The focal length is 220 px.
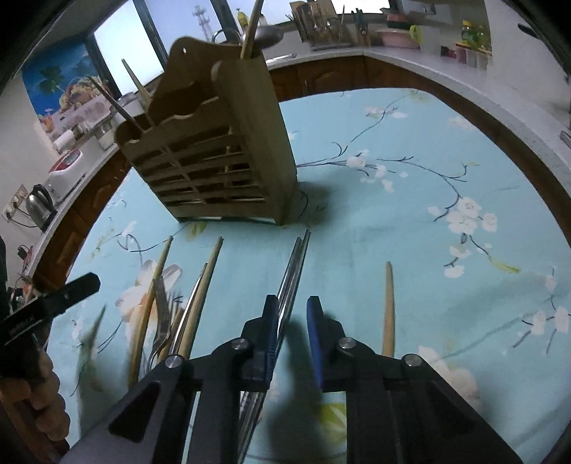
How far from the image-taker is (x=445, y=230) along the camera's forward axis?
13.9 cm

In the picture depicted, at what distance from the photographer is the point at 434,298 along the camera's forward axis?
0.12 m

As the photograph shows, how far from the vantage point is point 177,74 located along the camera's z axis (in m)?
0.14

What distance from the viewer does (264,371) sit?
2.74 inches

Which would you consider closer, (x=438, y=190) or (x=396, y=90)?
(x=438, y=190)

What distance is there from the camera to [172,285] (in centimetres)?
18.2

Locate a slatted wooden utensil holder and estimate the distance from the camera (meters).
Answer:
(214,161), 0.150 meters

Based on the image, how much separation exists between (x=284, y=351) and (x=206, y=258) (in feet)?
0.36

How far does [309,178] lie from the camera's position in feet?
0.71

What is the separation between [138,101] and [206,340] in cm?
198.4

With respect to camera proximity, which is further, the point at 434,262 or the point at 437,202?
the point at 437,202

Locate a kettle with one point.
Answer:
[39, 207]

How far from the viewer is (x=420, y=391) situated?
0.05m

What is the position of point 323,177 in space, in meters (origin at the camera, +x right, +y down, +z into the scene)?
(0.033, -0.068, 0.213)

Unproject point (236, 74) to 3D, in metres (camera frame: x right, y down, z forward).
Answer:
(-0.033, -0.104, 0.102)

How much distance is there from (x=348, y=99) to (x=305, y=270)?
364 millimetres

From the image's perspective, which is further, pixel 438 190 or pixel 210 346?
pixel 438 190

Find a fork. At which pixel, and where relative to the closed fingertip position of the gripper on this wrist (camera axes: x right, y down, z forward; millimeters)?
(162, 314), offset (-114, 25, 35)

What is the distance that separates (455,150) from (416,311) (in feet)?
0.69

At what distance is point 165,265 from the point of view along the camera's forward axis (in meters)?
0.20
